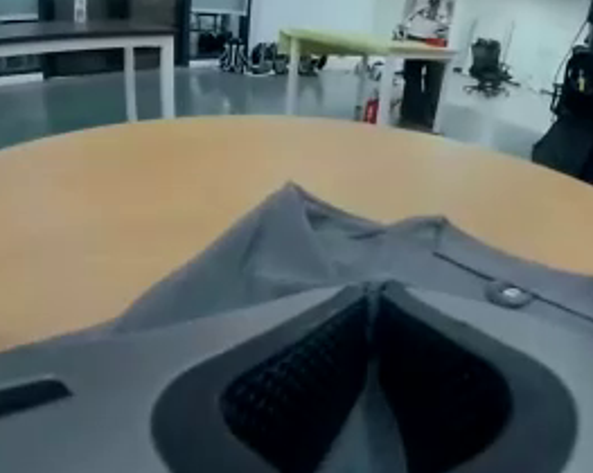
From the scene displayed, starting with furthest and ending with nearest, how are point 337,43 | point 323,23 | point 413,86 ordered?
1. point 323,23
2. point 413,86
3. point 337,43

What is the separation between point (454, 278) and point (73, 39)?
1604 millimetres

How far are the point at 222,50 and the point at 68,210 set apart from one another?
4784 millimetres

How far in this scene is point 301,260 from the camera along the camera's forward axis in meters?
0.260

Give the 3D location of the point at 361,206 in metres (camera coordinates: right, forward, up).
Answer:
(0.068, 0.358, 0.031)

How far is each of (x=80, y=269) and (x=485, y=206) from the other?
402 millimetres

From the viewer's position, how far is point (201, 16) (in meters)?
3.874

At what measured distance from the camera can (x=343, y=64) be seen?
5.026 meters

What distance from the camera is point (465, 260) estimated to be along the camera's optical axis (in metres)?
0.277

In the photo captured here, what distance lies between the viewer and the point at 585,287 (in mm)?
234

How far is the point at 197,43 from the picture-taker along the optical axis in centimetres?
408.0

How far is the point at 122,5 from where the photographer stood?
319.7cm

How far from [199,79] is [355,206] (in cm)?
392.8

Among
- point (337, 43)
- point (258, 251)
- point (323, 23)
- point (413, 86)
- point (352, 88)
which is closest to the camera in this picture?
point (258, 251)

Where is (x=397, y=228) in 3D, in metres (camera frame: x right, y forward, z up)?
(0.091, 0.304, 0.005)

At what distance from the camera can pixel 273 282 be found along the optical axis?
24.5 centimetres

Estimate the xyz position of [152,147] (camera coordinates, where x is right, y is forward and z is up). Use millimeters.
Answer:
(-192, 435, 107)

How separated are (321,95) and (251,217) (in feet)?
11.635

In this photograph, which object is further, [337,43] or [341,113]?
[341,113]

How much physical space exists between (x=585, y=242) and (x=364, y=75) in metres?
3.154

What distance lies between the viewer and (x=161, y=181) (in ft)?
1.226

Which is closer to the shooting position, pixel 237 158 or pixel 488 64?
pixel 237 158
